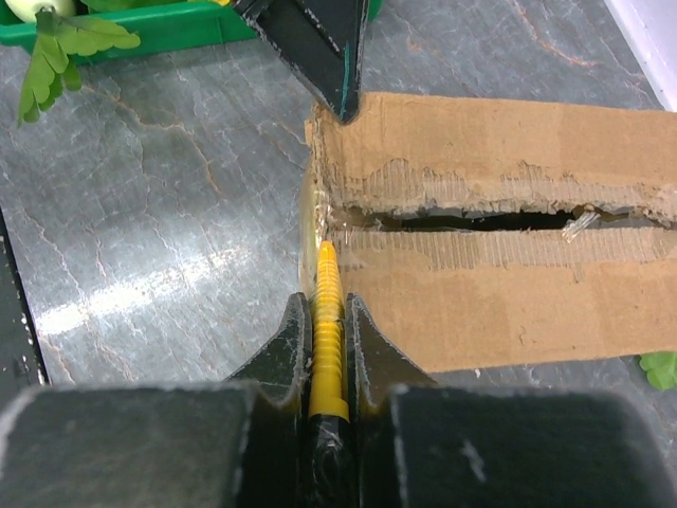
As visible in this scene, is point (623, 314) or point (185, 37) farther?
point (185, 37)

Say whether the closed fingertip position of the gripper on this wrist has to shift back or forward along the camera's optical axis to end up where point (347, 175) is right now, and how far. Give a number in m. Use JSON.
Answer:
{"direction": "forward", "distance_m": 0.076}

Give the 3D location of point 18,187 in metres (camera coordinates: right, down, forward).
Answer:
(-0.286, -0.060, 0.368)

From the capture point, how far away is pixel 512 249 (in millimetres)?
227

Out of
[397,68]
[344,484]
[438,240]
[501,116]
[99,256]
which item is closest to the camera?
[344,484]

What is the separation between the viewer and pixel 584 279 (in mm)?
229

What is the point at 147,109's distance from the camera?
0.399 m

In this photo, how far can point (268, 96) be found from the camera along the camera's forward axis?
0.419 metres

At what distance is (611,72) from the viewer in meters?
0.486

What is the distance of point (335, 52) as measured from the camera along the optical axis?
20.7 cm

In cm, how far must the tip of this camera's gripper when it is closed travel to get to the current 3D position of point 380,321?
6.4

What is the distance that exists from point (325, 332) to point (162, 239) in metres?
0.304

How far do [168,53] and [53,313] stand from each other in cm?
27.2

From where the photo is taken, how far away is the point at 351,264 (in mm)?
211

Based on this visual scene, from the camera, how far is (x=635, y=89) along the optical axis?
48.6cm

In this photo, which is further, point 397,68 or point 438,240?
point 397,68

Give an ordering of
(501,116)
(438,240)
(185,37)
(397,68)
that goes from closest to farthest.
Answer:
(438,240) < (501,116) < (185,37) < (397,68)

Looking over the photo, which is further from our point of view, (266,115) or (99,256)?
(266,115)

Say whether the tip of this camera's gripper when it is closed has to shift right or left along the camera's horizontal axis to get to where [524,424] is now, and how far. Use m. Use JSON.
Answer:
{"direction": "right", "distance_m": 0.017}

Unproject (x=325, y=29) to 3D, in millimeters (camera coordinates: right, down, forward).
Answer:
(-6, -109, 198)

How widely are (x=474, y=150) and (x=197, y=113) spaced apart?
0.932 feet

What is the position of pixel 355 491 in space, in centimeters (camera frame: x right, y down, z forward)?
(0.4, 4.6, 8.0)

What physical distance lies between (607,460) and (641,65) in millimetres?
629

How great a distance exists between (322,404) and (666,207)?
0.875 feet

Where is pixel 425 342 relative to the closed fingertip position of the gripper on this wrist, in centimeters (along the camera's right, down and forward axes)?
(4.7, 2.6, 5.9)

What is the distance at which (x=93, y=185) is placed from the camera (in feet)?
1.238

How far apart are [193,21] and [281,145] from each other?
0.135 meters
